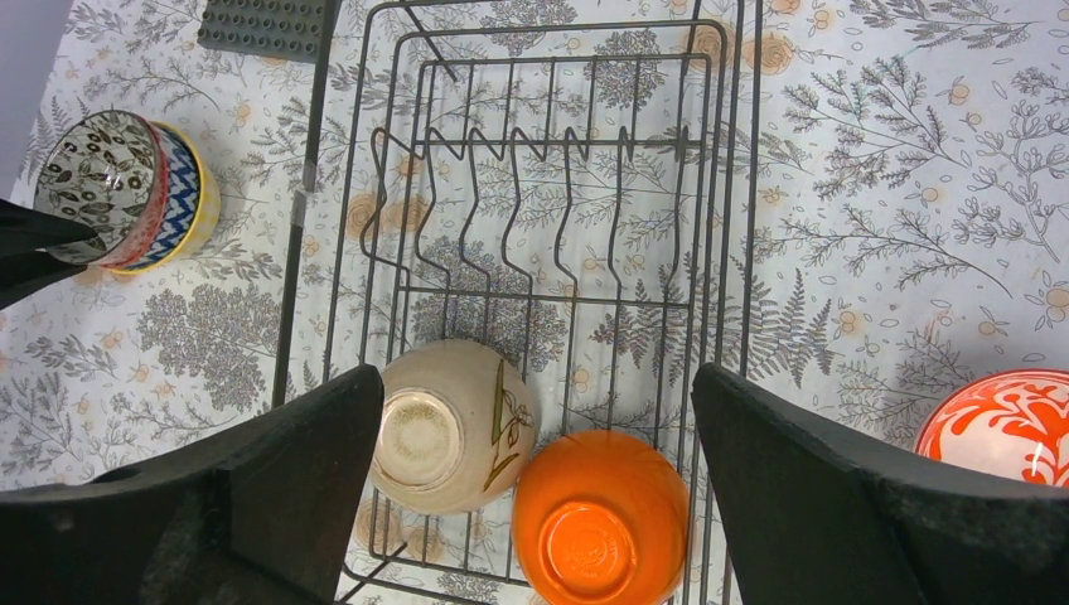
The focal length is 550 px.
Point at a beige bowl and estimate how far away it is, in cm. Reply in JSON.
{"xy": [458, 431], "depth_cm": 31.1}
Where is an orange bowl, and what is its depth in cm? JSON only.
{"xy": [599, 509], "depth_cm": 29.6}
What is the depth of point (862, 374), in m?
0.346
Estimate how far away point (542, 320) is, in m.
0.395
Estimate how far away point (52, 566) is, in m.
0.053
